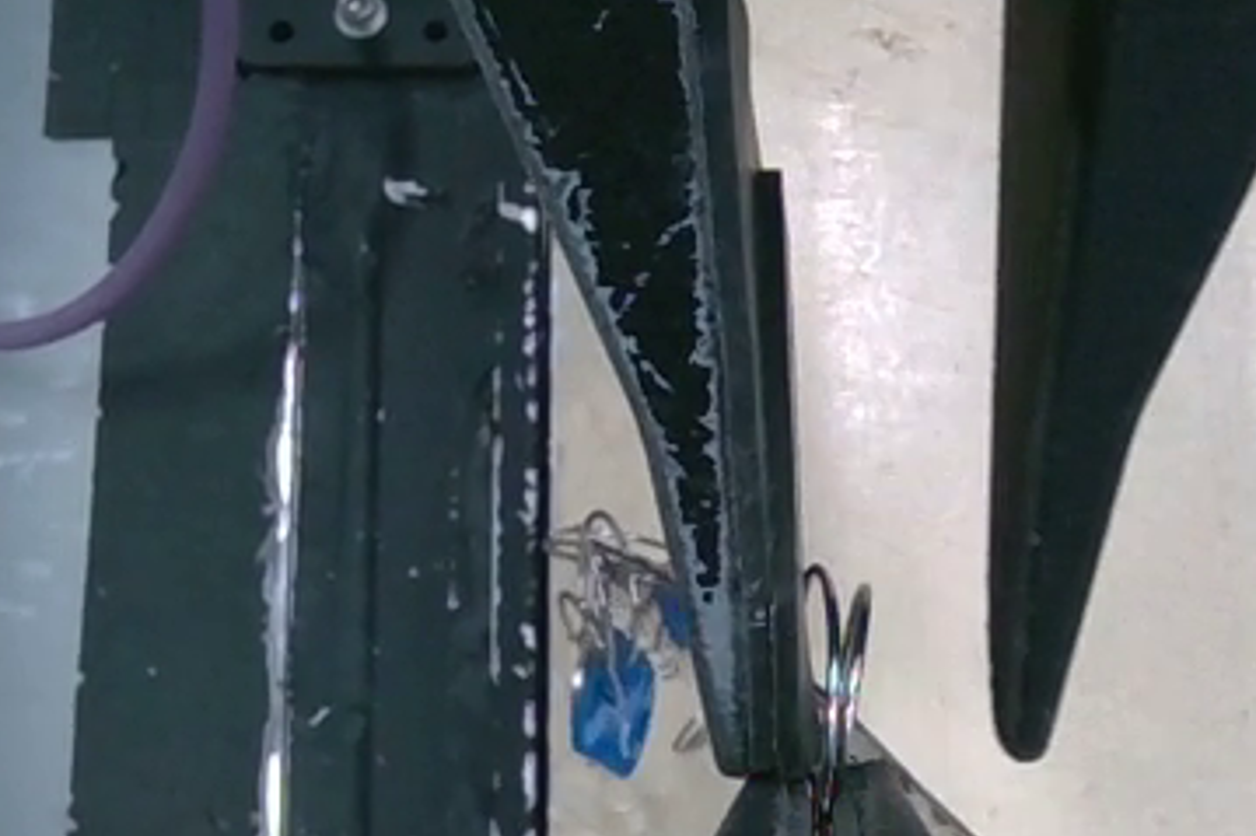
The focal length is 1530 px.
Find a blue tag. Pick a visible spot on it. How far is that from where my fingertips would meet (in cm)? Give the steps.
Where the fingertips would meet: at (827, 733), depth ≈ 14.8 cm
Blue tag: at (617, 669), depth ≈ 38.3 cm
Forward = object depth - fingertip depth = 38.3 - 14.8 = 23.5 cm
Right of the fingertips ≈ -5.6 cm
Down from the fingertips ≈ 2.6 cm
Total distance = √(forward² + right² + down²) = √(23.5² + (-5.6)² + 2.6²) = 24.3 cm
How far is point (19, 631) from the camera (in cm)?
36.8
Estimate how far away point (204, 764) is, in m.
0.365
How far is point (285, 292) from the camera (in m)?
0.389
